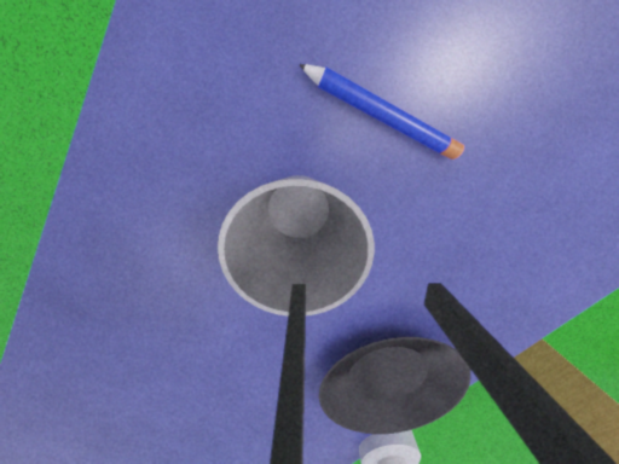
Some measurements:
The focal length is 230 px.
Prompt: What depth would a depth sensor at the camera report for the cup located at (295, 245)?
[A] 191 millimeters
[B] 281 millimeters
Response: [A] 191 millimeters

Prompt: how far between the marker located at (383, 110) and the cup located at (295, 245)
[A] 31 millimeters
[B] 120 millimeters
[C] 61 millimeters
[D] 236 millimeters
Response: [B] 120 millimeters

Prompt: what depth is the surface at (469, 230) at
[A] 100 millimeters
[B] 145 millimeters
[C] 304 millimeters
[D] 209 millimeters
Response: [D] 209 millimeters

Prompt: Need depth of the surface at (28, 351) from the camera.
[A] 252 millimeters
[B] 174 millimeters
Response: [A] 252 millimeters

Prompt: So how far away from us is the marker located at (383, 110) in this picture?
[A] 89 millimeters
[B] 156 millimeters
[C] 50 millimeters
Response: [B] 156 millimeters

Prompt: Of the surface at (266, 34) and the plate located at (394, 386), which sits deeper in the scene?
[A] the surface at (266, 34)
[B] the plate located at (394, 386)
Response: [B] the plate located at (394, 386)

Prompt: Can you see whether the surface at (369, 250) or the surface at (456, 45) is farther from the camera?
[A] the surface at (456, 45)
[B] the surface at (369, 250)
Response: [A] the surface at (456, 45)

